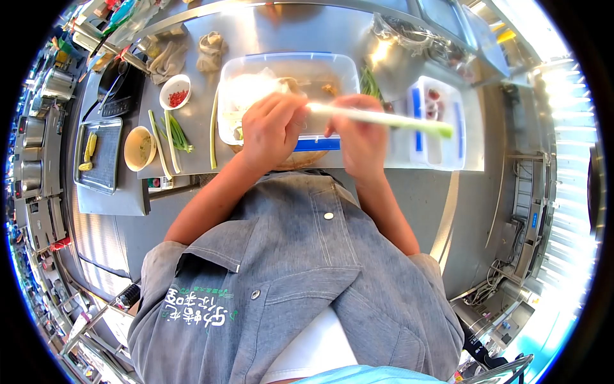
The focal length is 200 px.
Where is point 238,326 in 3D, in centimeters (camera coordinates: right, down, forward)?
(-6.7, 13.7, 16.0)

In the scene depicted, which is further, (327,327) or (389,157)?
(389,157)

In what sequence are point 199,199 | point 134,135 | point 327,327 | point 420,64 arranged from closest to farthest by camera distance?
point 327,327 → point 199,199 → point 134,135 → point 420,64

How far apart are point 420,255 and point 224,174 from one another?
385 millimetres

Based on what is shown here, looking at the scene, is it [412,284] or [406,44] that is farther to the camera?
[406,44]

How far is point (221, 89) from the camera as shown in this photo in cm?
44.2

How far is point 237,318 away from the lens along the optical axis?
0.542 feet

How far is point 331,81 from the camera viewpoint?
56.8 cm

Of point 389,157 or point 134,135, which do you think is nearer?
point 134,135

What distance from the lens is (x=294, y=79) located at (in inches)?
21.15

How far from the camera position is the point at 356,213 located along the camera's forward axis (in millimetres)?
325

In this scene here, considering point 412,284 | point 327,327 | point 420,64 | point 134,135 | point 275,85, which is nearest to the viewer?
point 327,327

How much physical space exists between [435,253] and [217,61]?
2.279m

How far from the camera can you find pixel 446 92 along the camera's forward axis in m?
0.600

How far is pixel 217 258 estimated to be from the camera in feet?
0.670

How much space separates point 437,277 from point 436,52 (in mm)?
958

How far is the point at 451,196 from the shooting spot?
1.600 meters

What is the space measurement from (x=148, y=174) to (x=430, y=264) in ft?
3.239

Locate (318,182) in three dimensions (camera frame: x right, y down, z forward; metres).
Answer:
(0.024, -0.017, 0.340)

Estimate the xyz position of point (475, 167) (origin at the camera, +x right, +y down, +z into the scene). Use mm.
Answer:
(903, -133, 742)

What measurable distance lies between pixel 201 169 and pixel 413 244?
2.369 ft

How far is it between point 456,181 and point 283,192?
2.027 metres

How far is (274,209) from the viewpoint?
0.959 ft
